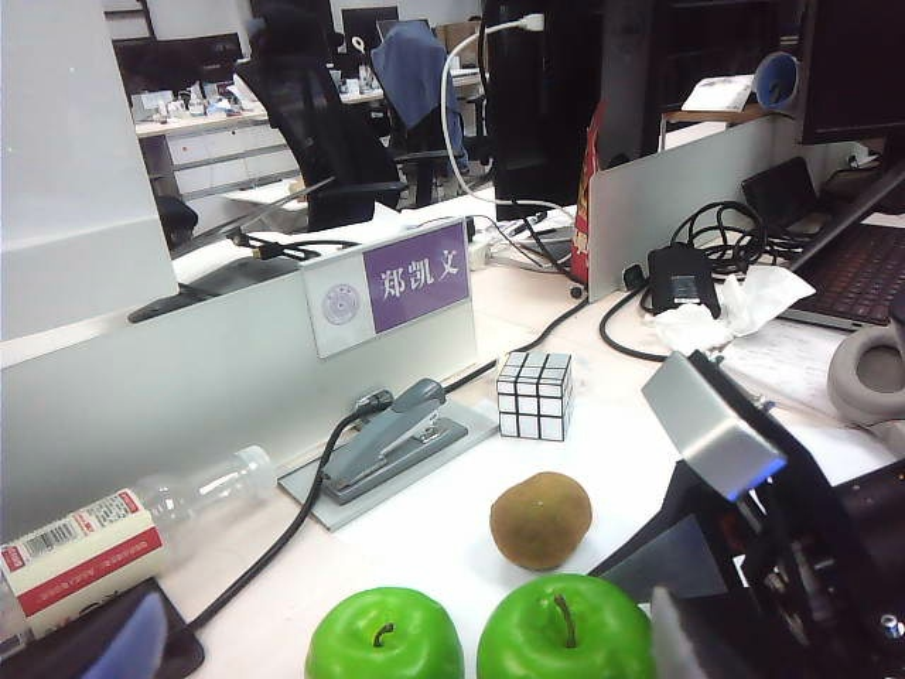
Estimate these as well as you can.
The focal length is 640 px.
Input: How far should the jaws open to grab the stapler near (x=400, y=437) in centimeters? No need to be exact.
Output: About 5 centimeters.
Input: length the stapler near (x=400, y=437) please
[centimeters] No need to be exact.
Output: About 11 centimeters.
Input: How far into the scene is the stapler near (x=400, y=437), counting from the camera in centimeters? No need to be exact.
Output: About 53 centimeters.
